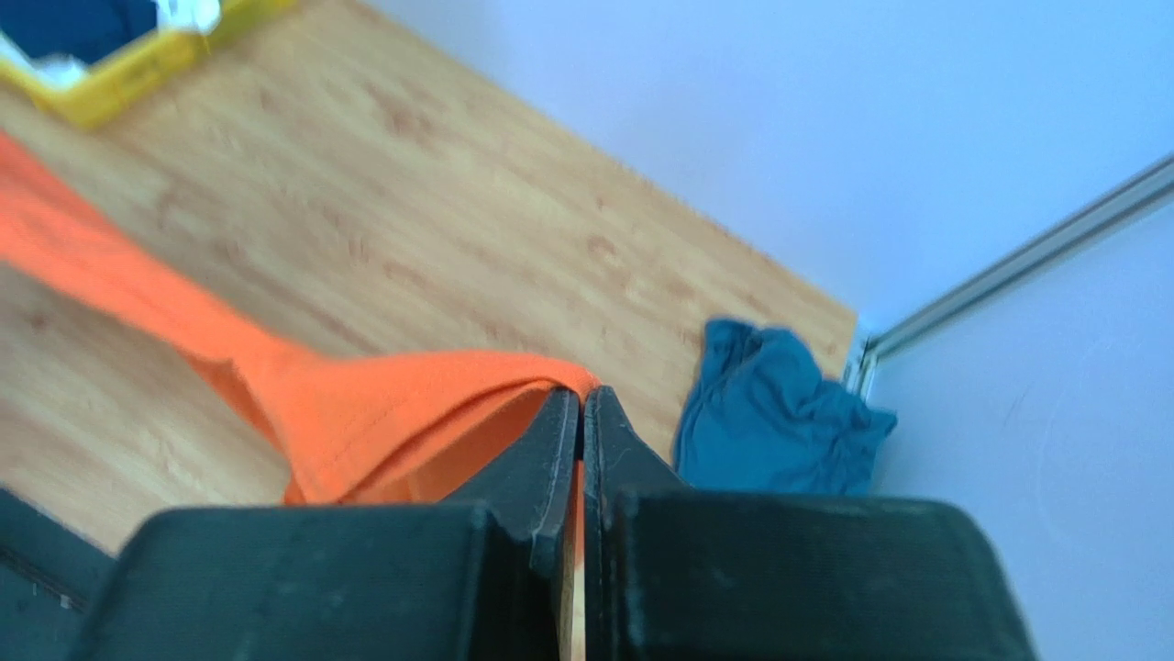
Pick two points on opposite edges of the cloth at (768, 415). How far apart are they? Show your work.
Physical span ~ 21.1 cm
Opposite edges: (690, 394), (878, 446)
Span in pixels = sqrt((878 - 690)**2 + (446 - 394)**2) = 195 px
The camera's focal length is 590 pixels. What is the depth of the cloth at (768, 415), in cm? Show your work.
Distance from the camera = focal length * physical span / span in pixels = 590 * 21.1 / 195 = 63.8 cm
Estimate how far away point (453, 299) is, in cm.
67.8
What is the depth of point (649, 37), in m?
0.693
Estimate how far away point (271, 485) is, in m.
0.539
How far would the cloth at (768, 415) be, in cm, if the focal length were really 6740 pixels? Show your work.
Distance from the camera = focal length * physical span / span in pixels = 6740 * 21.1 / 195 = 729.3 cm
